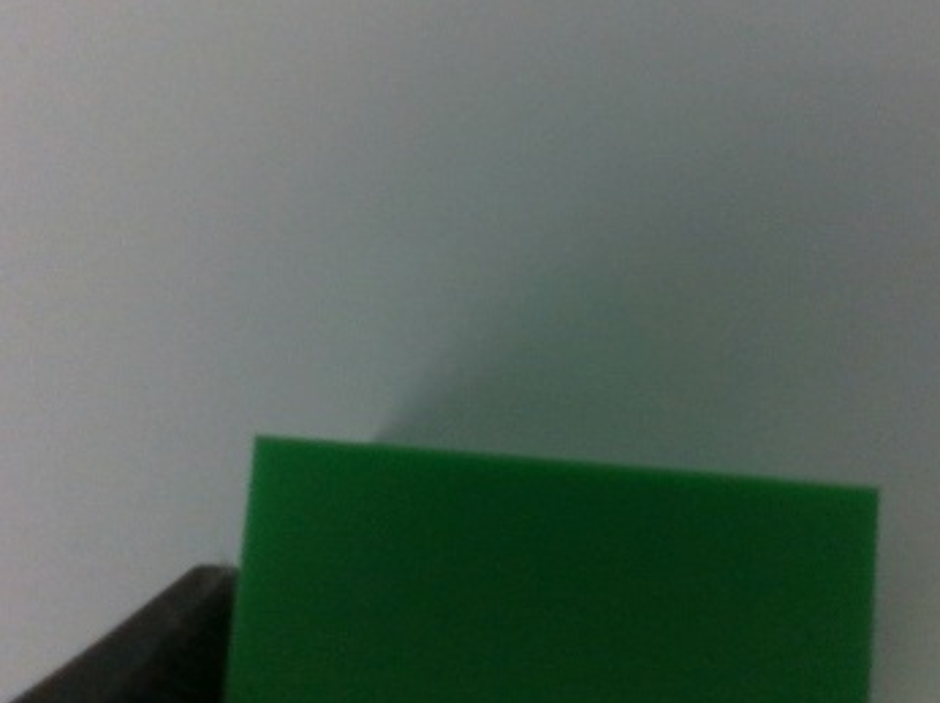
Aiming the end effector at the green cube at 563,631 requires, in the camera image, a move up.
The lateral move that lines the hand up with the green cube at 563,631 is 0.006 metres to the left.
